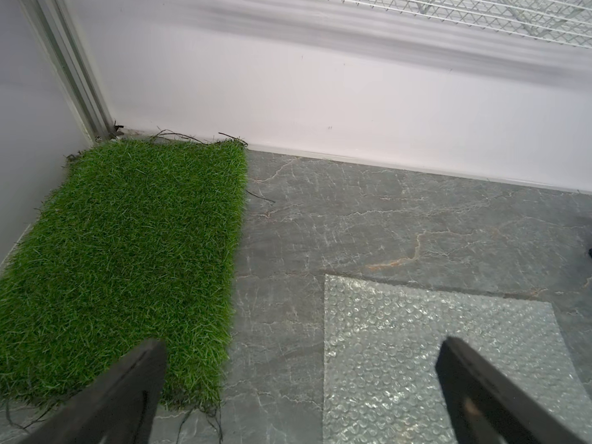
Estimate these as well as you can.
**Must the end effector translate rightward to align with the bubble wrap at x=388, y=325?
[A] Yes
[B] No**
A

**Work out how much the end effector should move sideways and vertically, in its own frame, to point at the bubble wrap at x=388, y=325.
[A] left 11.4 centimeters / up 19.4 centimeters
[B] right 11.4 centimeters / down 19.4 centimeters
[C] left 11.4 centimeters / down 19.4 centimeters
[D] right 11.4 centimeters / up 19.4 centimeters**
B

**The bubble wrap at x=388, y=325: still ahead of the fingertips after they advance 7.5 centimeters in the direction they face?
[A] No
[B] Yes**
B

